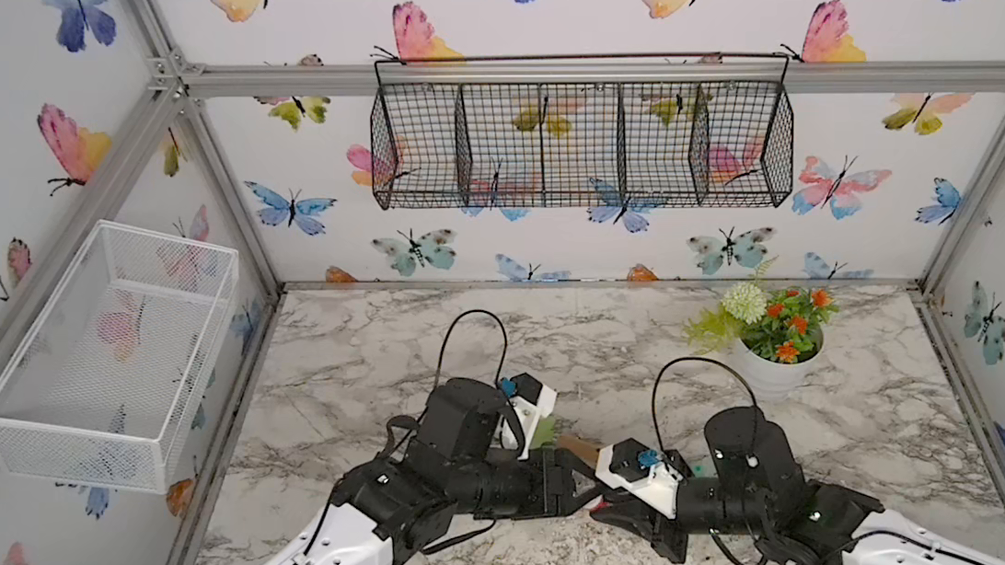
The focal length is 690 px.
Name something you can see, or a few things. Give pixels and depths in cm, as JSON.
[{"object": "potted flower plant", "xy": [772, 335], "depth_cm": 99.5}]
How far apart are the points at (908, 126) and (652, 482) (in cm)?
74.3
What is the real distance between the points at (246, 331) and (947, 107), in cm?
118.1
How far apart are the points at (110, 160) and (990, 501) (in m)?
1.23
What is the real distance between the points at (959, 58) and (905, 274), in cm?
41.7
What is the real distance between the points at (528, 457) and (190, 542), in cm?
59.8
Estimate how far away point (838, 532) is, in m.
0.58
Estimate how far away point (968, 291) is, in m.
1.18
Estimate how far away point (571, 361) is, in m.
1.14
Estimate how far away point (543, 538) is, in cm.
93.4
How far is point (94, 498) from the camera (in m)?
0.84
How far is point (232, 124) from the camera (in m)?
1.03
